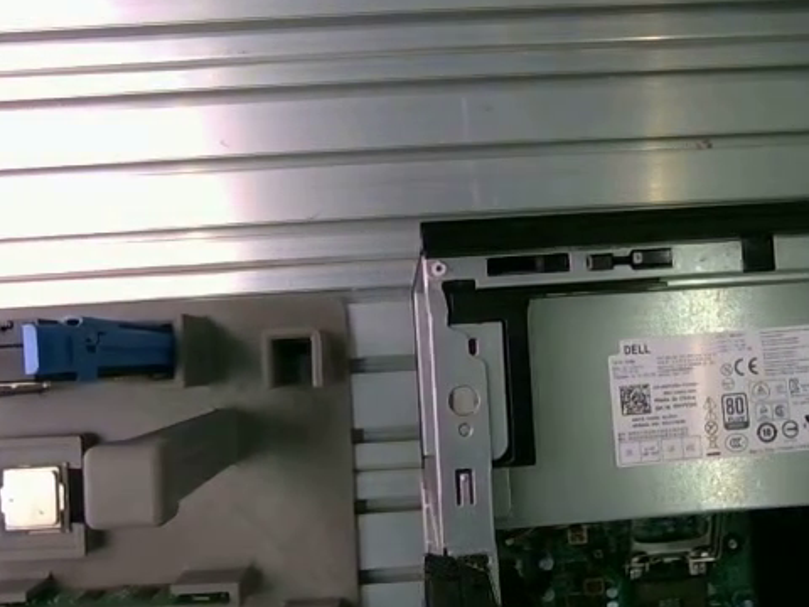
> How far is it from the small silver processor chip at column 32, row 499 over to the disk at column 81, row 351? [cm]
about 16.3 centimeters
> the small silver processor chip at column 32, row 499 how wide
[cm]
about 3.4 centimeters
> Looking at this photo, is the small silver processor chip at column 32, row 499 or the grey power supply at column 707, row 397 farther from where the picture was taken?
the small silver processor chip
